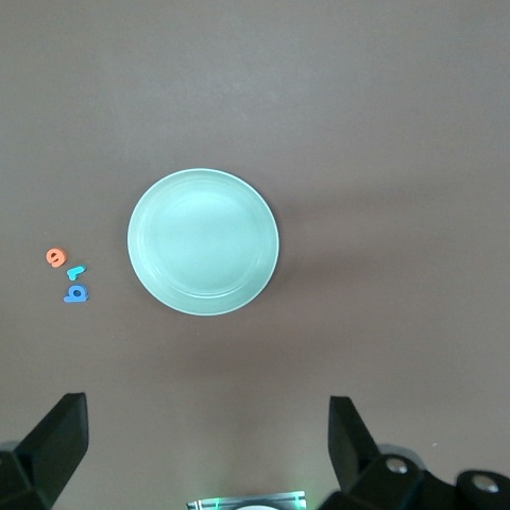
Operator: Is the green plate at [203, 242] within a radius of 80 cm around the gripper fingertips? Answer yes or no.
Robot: yes
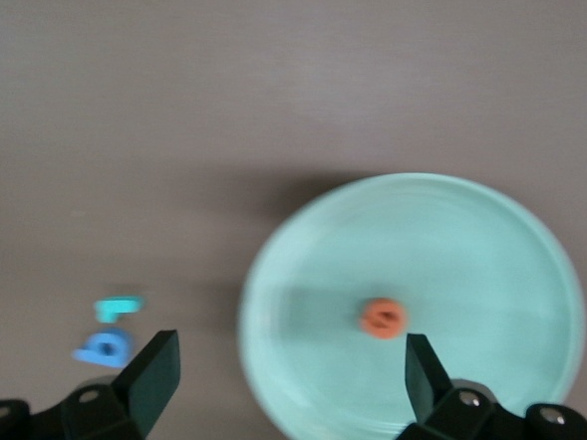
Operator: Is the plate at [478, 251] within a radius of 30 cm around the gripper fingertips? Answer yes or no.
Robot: yes
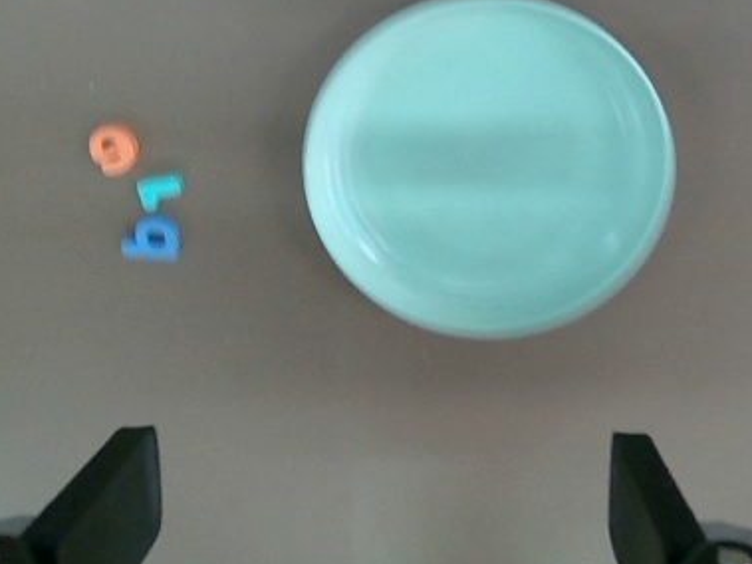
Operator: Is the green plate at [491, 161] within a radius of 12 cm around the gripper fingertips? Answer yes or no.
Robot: no
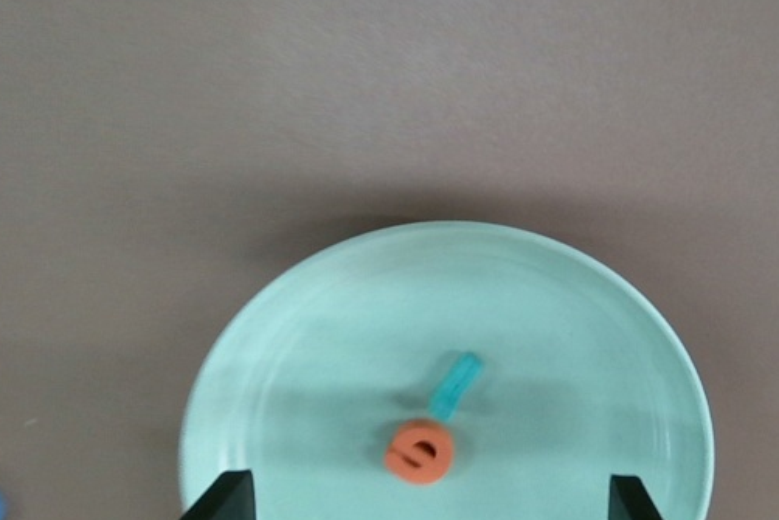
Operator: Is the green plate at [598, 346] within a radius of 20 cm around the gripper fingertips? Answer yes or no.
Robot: yes
